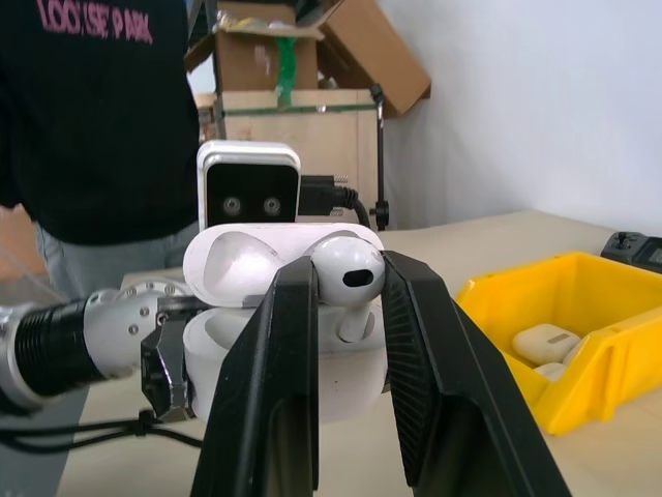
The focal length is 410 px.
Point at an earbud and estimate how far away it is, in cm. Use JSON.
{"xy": [348, 263], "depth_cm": 9.5}
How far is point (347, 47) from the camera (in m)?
0.993
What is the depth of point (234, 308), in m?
0.111
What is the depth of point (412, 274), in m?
0.082
